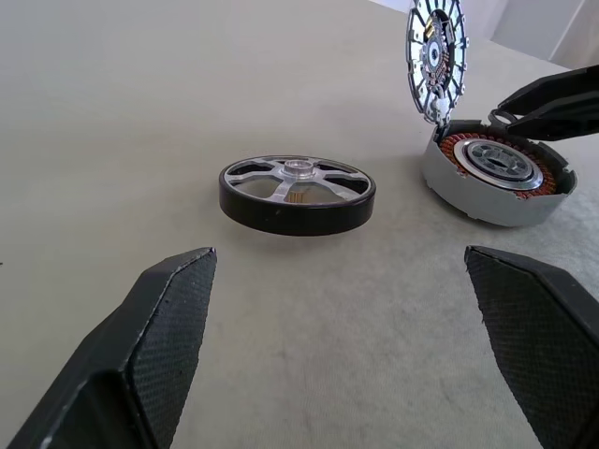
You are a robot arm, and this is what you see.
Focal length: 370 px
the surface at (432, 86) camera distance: 235 mm
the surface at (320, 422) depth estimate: 131 mm
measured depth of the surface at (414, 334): 164 mm
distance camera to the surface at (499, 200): 220 mm
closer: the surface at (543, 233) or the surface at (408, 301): the surface at (408, 301)
